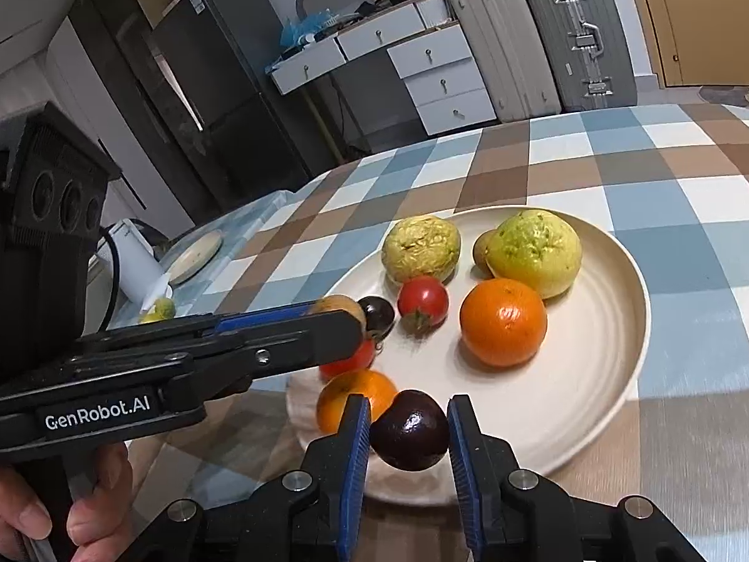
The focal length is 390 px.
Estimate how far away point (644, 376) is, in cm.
15.9
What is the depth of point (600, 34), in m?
1.35
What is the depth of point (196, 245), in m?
0.98
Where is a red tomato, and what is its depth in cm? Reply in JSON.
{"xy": [421, 303], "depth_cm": 22.3}
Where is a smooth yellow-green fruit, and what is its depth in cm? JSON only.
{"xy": [537, 250], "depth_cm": 18.8}
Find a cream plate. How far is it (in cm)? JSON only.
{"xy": [202, 250], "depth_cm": 91.4}
